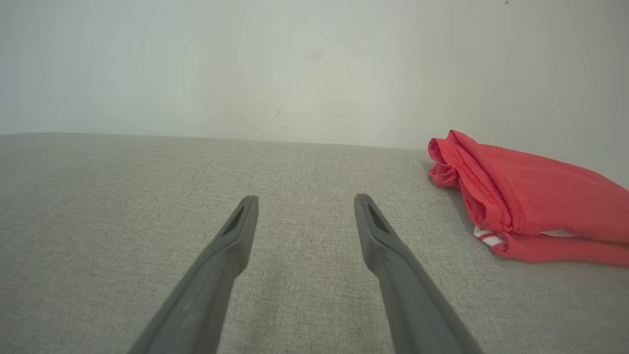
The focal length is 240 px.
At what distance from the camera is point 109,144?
33.0 centimetres

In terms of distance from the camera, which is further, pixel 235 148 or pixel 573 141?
pixel 573 141

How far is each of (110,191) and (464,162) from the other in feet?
1.16

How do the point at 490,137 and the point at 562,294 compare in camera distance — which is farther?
the point at 490,137

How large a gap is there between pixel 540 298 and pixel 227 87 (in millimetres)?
552

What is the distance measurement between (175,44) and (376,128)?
1.411ft

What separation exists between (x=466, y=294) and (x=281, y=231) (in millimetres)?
136

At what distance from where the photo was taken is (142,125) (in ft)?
1.81

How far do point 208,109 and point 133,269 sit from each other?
440mm

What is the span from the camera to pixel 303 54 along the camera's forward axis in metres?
0.44

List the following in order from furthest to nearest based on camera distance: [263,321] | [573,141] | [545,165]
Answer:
[573,141], [545,165], [263,321]

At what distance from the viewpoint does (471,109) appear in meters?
0.46

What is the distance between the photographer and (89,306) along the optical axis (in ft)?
0.46

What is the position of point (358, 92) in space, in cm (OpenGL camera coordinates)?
(8.4, 20.0, -46.4)

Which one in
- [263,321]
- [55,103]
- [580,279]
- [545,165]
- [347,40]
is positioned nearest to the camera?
[263,321]

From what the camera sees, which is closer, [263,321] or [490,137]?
[263,321]

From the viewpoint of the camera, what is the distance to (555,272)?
6.67 inches

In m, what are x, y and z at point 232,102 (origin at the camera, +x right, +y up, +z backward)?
(-0.176, 0.195, -0.502)

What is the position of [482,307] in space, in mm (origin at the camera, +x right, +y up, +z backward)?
(105, -71, -147)

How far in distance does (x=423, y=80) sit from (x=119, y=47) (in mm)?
607

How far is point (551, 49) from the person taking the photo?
1.276 feet

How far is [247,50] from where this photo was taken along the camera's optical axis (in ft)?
1.46

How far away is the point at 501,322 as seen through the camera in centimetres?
14.0
